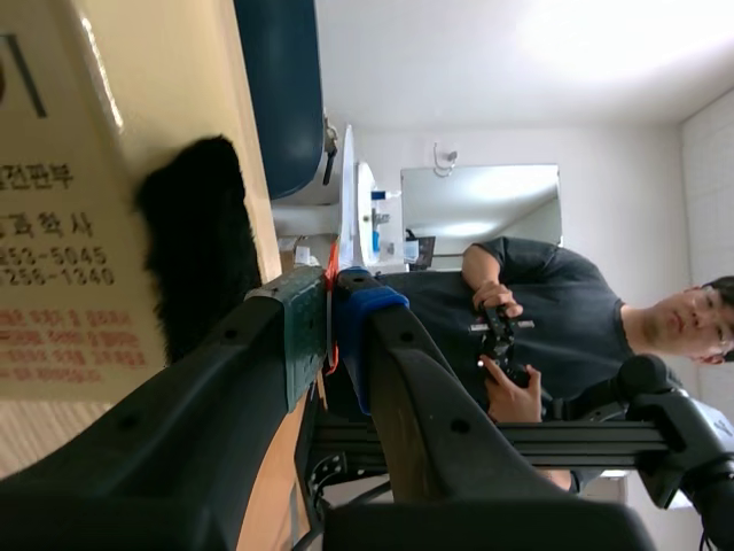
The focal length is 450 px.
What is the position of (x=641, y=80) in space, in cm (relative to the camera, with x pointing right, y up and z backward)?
(124.9, 89.6, -206.5)

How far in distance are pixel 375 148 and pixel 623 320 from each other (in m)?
1.856

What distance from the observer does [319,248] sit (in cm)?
252.0

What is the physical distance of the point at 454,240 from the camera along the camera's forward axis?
325.9 cm

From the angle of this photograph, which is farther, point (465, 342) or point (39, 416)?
point (465, 342)

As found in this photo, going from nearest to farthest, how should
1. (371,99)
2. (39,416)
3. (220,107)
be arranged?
1. (220,107)
2. (39,416)
3. (371,99)

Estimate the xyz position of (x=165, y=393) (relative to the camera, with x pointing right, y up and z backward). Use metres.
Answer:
(-0.030, -0.017, -0.064)

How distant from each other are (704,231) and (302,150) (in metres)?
2.519

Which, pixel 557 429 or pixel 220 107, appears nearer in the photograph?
pixel 220 107

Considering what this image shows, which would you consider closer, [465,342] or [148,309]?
[148,309]

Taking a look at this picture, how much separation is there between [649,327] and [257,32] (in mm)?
1139

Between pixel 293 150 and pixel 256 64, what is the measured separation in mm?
116

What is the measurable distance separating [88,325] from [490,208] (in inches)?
121.55

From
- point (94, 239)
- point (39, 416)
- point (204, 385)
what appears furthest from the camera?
point (39, 416)

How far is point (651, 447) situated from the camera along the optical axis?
77.1cm

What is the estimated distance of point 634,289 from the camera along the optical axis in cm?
250.3

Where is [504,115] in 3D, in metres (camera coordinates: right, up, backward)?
(0.710, 0.859, -2.433)

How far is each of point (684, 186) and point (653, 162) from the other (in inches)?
8.39

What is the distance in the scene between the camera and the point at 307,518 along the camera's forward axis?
0.806m

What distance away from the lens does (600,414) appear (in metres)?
0.928

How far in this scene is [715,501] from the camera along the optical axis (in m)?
0.687

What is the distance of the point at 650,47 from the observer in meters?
1.806

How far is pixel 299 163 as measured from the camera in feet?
2.065
